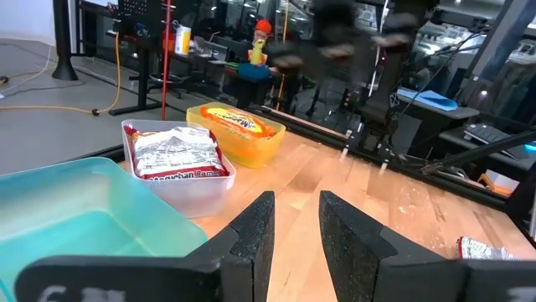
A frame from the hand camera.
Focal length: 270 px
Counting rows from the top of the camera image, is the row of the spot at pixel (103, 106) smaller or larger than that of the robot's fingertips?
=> The row number is smaller for the spot at pixel (103, 106).
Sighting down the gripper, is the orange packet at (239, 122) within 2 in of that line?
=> no
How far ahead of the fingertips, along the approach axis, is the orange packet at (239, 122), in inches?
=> About 16.4 in along the axis.
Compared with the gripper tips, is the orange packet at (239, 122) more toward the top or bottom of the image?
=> The orange packet at (239, 122) is closer to the top edge than the gripper tips.
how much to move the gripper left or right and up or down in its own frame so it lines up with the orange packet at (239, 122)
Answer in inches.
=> Move 2.9 in to the left and 2.7 in down.
